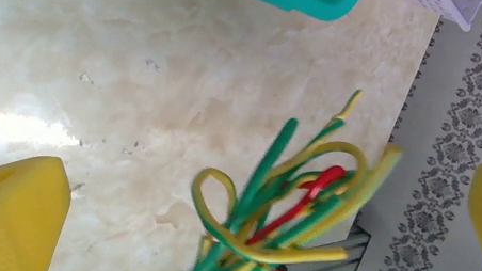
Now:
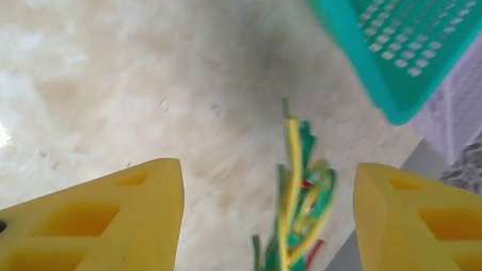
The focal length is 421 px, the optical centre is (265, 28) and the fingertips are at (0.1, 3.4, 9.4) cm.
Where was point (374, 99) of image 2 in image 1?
[282, 5]
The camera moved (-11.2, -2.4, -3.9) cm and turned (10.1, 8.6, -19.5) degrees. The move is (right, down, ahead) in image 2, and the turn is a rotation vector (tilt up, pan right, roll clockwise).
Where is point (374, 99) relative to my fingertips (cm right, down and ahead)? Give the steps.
Same point in image 1: (282, 5)
Lens distortion: small
Corrected for the turn = (282, 5) rotated by (-10.1, -8.6, 19.5) degrees = (214, 75)
Shift in x = 214 - 374 = -160 px
Pixels from centre = 214 - 265 = -51 px
Depth = (focal length * move right - pixels from centre * move ahead) / shift = (421 * (-11.2) - (-51) * (-3.9)) / (-160) = (-4715.2 - 198.9) / (-160) = -4914.1 / (-160) = 30.7 cm
Right of the camera = (x - centre x) * depth / focal length = (374 - 265) * 30.7 / 421 = 7.9 cm
Down from the camera = (y - centre y) * depth / focal length = (99 - 28) * 30.7 / 421 = 5.2 cm
From the fingertips = (right, down, depth) - fingertips = (7.9, 5.2, 30.7) - (0.1, 3.4, 9.4) = (7.8, 1.8, 21.3) cm
Would the fingertips close on that exact spot? no
